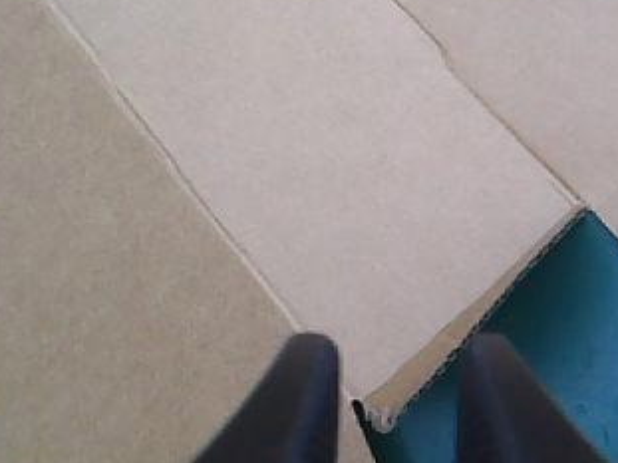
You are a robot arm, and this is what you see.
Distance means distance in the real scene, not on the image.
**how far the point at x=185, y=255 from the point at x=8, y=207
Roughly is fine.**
8 centimetres

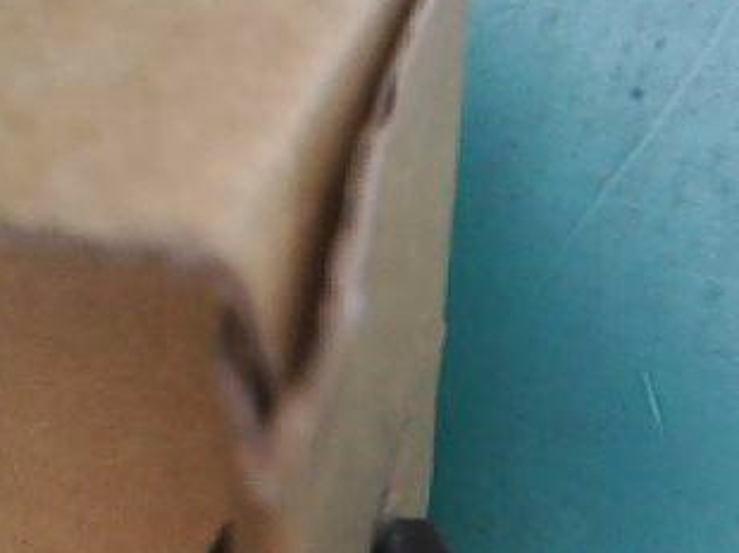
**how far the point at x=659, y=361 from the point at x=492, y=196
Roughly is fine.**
4 centimetres

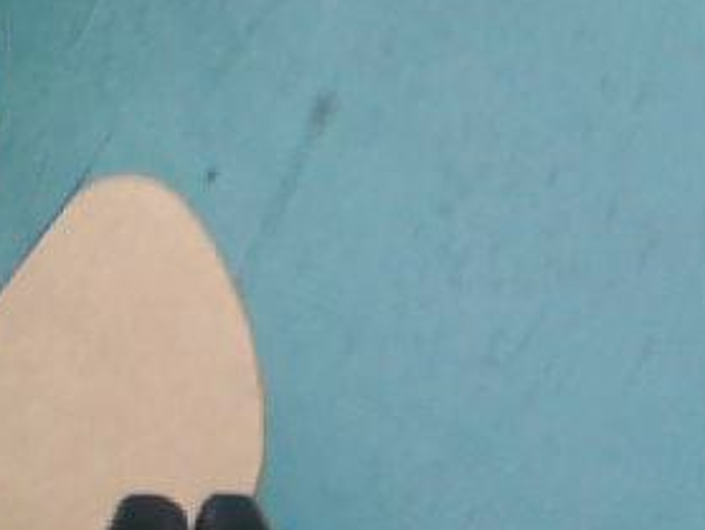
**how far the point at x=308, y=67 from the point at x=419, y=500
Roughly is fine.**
13 centimetres

